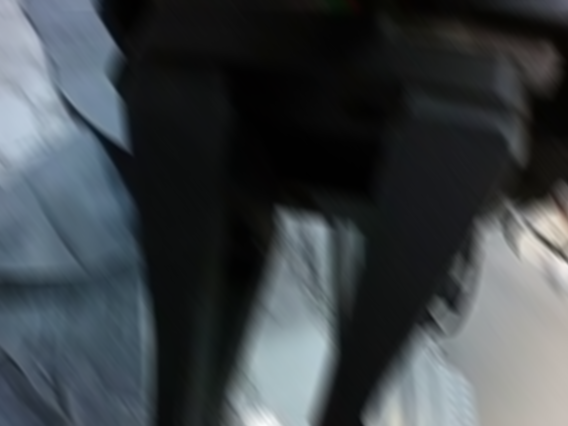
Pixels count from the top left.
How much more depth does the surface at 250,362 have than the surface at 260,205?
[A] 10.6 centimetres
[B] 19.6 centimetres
[B]

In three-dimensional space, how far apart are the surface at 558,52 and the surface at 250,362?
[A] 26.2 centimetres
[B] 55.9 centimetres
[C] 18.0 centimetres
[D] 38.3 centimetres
[A]

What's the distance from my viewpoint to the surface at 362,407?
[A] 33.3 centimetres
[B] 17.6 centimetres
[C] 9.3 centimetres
[C]

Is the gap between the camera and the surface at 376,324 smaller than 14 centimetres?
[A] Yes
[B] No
[A]

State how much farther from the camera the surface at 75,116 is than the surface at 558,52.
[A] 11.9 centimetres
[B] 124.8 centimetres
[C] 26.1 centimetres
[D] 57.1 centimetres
[C]

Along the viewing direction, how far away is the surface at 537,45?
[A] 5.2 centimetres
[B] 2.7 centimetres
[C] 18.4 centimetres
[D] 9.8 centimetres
[D]

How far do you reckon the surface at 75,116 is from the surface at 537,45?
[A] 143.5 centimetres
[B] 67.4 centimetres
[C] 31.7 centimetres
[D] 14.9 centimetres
[C]

